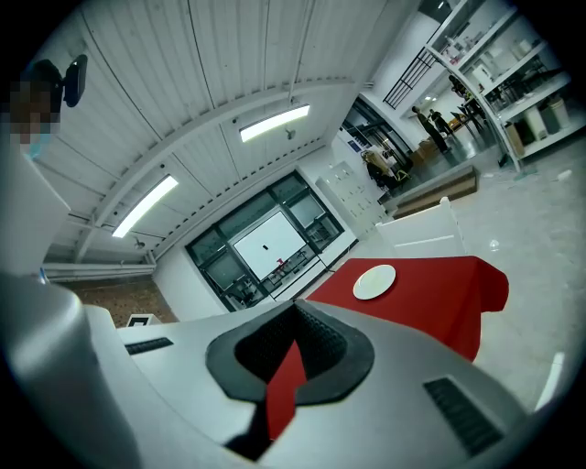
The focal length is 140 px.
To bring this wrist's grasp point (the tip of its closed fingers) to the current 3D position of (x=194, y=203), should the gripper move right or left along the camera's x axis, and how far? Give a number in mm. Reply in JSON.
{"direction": "left", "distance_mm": 1617}

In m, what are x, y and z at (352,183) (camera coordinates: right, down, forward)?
(1.106, -0.983, 2.393)

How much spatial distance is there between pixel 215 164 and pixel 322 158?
205.9cm

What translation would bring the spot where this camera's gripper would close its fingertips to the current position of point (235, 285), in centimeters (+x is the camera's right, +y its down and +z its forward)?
(-106.4, 85.5, 229.2)

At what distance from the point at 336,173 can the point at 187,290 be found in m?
3.611

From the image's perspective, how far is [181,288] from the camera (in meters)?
2.197

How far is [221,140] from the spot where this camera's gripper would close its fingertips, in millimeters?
1996

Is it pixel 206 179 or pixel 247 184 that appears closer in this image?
pixel 206 179

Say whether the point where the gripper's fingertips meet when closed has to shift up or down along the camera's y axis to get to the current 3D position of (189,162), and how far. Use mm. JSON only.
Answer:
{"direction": "up", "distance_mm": 964}

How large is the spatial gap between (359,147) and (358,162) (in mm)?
373

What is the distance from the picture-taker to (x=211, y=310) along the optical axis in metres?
2.223

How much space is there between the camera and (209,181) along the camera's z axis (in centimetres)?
184.0

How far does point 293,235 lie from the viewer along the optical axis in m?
2.146

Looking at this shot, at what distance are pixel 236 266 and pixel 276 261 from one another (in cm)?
90.5

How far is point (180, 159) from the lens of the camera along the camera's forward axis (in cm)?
125.1

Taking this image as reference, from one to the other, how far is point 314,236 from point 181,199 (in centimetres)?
235.9

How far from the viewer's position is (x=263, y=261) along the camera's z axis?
2.063 m

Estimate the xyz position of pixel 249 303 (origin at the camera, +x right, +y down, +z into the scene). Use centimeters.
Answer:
(-81.7, 124.8, 237.7)

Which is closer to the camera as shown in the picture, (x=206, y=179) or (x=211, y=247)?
(x=206, y=179)

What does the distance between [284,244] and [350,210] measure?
1300mm

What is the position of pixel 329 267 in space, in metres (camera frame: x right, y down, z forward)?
(0.658, 0.569, 2.506)

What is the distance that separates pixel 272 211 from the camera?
264.1cm

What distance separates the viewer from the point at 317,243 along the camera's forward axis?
2.661 meters

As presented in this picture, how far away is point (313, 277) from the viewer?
2.446 meters
